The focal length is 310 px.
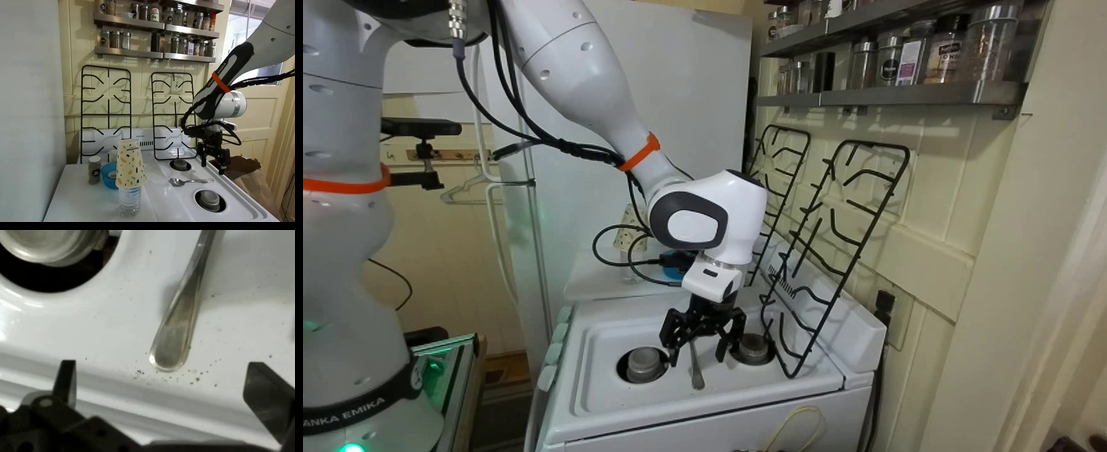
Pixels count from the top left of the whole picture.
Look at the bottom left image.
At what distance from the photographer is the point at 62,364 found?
0.144 meters

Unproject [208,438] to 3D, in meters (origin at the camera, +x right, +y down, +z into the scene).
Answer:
(0.039, 0.064, 0.216)

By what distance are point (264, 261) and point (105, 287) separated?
95 millimetres

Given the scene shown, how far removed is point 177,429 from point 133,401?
0.034m

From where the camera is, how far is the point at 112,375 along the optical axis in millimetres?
223

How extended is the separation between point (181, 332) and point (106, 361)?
0.055 metres

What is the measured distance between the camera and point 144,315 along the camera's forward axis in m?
0.208

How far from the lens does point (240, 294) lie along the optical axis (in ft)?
0.661

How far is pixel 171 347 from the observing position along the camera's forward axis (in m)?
0.214

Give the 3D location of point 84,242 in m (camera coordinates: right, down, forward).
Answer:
(-0.039, -0.061, 0.191)

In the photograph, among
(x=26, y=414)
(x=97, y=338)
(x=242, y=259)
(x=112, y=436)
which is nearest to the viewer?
(x=112, y=436)

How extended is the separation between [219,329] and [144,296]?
52 millimetres

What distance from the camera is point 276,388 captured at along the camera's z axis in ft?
0.465

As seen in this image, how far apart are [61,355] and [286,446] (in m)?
0.163

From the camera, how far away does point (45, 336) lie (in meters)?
0.217

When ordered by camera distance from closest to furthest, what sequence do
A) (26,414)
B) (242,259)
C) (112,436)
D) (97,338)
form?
1. (112,436)
2. (26,414)
3. (242,259)
4. (97,338)

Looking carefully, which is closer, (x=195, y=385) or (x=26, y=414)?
(x=26, y=414)

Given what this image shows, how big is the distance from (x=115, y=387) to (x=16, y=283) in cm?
10.0

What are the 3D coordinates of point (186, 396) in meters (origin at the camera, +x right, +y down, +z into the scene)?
(0.026, 0.038, 0.224)

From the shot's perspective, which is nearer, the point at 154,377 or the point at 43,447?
the point at 43,447

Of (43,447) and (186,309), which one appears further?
(186,309)

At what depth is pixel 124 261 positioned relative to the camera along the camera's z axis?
0.198 m

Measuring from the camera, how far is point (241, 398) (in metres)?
0.222
